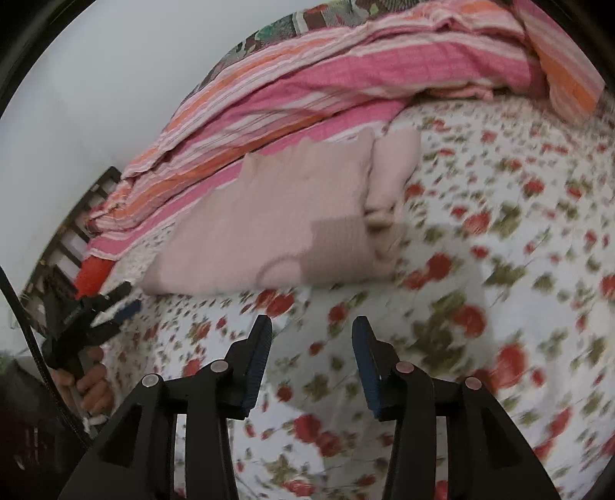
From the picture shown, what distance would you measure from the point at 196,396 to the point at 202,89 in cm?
61.8

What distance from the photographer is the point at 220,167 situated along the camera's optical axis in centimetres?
49.7

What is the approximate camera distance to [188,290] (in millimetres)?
240

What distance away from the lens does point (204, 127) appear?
413 millimetres

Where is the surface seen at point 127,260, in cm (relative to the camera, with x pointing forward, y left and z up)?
(57.5, 57.5, 0.6)

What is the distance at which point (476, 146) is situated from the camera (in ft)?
0.62

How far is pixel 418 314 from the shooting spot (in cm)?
12.1

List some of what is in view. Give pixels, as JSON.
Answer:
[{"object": "garment", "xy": [269, 223]}]

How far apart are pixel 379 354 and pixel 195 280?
213mm

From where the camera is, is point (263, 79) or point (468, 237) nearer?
point (468, 237)

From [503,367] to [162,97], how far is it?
3.442 feet

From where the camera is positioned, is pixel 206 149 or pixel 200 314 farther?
pixel 206 149

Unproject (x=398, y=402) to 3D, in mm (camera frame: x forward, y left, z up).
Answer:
(65, -28, -47)

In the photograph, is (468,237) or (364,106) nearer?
(468,237)

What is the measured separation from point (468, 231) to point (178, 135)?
1.885 feet

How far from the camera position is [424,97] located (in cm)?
32.9

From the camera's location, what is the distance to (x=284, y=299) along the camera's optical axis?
0.579 feet

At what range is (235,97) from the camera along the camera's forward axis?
35.1 centimetres
